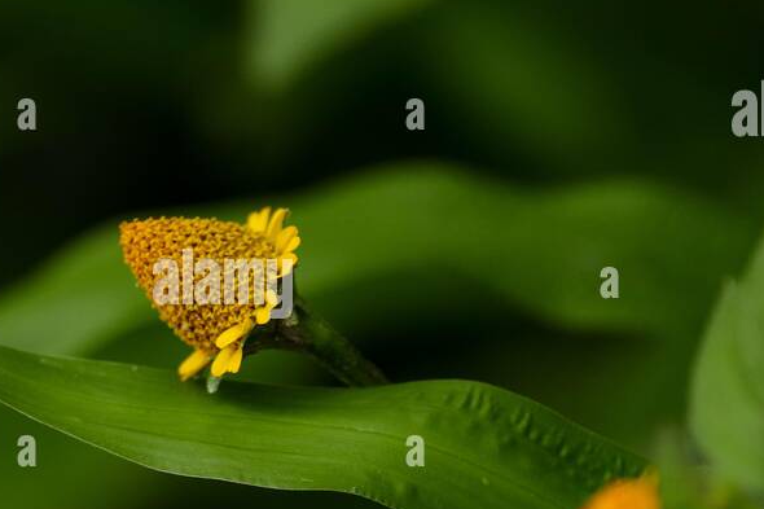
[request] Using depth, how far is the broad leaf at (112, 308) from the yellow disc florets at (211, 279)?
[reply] 44 mm
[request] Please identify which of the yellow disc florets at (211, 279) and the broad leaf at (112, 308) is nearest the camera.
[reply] the yellow disc florets
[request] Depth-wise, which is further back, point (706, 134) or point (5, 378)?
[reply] point (706, 134)
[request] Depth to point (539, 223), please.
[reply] 223 mm
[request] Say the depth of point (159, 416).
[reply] 173 mm
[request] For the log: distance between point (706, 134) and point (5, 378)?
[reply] 161 mm
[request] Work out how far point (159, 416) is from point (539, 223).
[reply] 62 mm
